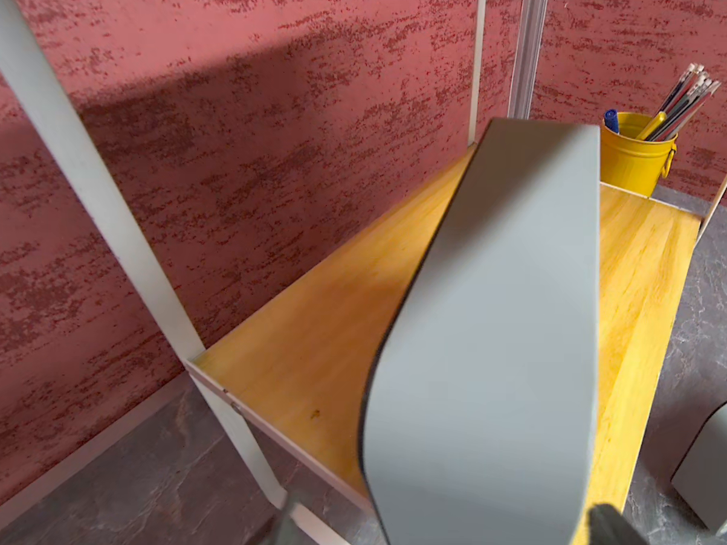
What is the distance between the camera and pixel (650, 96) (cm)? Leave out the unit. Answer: 61.8
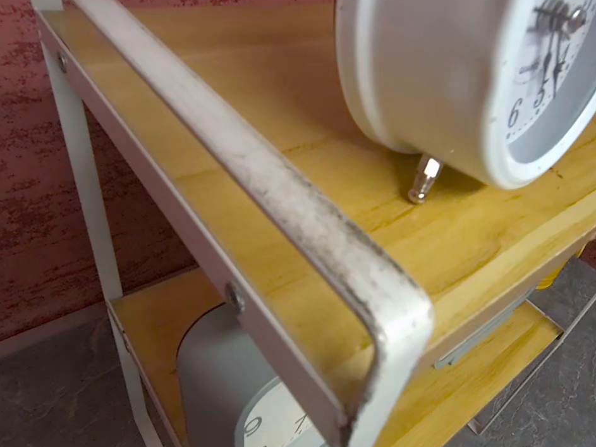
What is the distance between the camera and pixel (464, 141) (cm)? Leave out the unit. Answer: 9.9
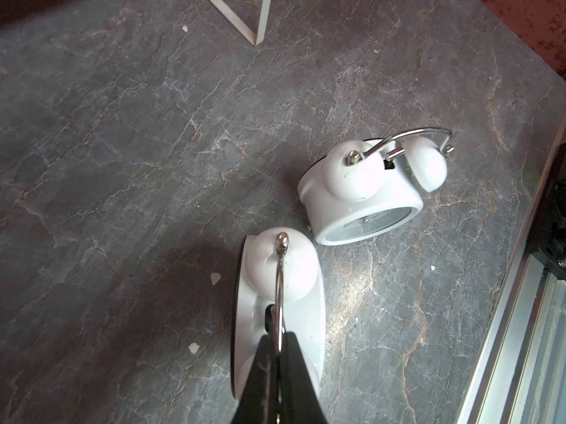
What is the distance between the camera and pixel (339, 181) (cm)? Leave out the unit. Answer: 13.9
